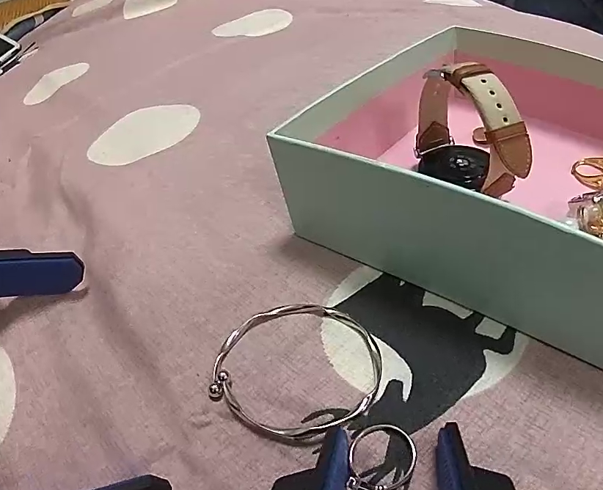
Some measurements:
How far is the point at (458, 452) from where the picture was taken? Roughly 3.7 inches from the viewpoint.
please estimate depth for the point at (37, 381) It's roughly 5.7 inches from the lens.
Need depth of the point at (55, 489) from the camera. Maybe 4.5 inches.
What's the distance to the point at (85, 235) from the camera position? 7.9 inches, roughly.
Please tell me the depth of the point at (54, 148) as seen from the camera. It's roughly 10.6 inches from the lens.
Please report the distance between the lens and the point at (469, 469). The point at (469, 469) sits about 3.4 inches away.
